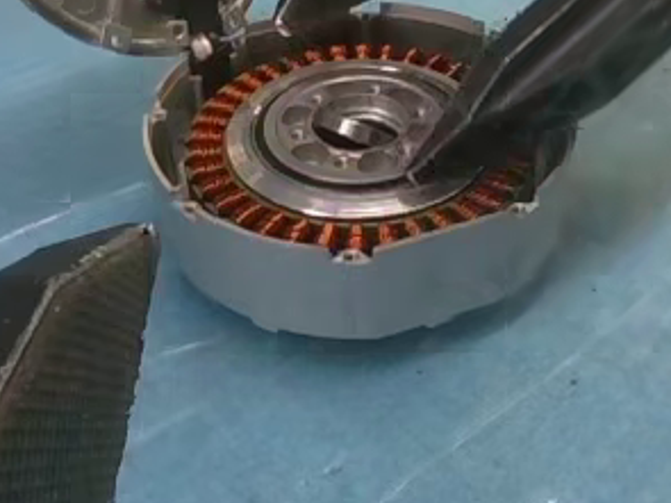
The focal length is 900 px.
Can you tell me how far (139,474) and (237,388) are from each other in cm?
2.6

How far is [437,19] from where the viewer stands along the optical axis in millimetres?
222

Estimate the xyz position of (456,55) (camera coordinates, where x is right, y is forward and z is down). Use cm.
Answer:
(3.0, 22.0, -4.9)

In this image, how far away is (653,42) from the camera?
17.5 centimetres

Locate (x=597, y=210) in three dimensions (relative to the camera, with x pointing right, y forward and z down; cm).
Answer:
(6.5, 22.1, -1.0)

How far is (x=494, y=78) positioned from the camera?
179mm

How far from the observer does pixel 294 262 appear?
6.66 inches

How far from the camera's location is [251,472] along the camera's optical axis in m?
0.170

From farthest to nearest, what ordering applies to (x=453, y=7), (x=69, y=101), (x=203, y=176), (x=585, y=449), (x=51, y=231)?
(x=453, y=7), (x=69, y=101), (x=51, y=231), (x=203, y=176), (x=585, y=449)

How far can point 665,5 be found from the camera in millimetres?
170

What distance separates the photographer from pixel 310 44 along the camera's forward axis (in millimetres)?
225

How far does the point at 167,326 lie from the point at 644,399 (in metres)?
0.101

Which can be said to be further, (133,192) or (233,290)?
(133,192)

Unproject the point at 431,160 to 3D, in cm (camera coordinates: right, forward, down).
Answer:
(2.0, 18.5, -1.9)

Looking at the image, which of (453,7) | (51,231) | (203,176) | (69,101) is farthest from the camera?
(453,7)

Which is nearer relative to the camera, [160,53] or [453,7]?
[160,53]

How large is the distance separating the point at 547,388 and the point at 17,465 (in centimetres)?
13.1

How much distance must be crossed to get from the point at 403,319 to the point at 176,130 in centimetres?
7.1

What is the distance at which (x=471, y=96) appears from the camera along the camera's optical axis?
0.596 feet

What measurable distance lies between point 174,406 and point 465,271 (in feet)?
0.207

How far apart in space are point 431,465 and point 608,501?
0.033 metres

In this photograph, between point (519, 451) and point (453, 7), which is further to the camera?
point (453, 7)

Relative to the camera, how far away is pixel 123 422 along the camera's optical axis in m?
0.095
